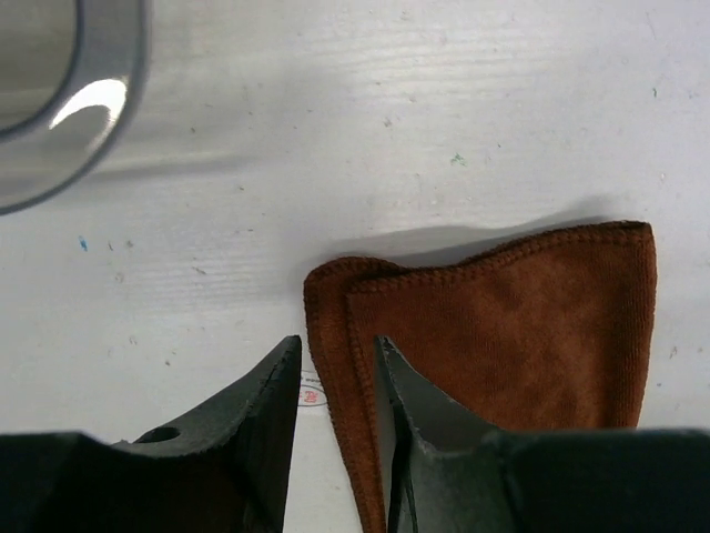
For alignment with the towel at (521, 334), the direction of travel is right.
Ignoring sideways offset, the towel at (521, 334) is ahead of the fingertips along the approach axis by 2.7 cm.
